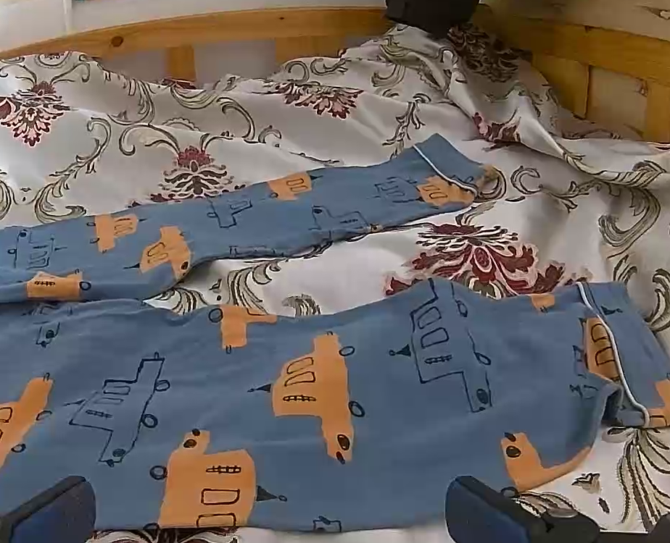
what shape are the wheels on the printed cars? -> they're roughly round, like little hand-drawn ovals.
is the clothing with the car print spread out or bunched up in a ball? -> spread out
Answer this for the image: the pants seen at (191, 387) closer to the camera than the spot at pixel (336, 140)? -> Yes
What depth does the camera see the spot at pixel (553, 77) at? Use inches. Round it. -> 29
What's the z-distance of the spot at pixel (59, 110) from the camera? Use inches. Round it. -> 24
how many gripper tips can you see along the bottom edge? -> there are two gripper tips.
